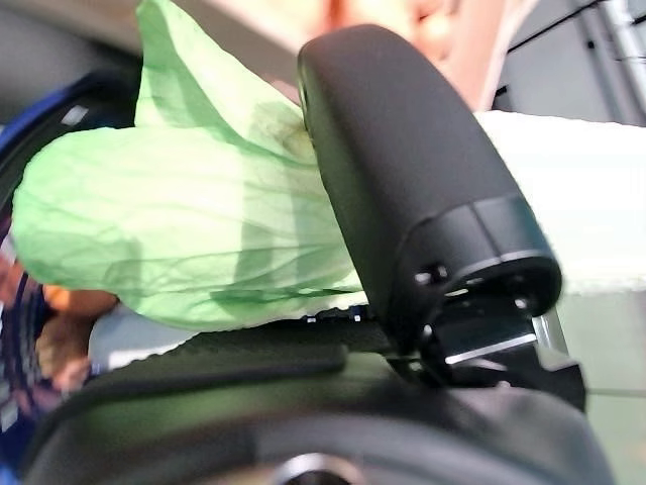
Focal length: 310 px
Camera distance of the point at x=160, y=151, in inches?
About 4.0 in
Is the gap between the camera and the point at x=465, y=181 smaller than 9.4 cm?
Yep
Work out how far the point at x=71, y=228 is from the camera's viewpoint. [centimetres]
About 9.5 cm
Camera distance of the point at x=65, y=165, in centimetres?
About 9.8 cm
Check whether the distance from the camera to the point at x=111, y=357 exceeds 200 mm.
Yep
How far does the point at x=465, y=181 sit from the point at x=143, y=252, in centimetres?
About 9.2 cm
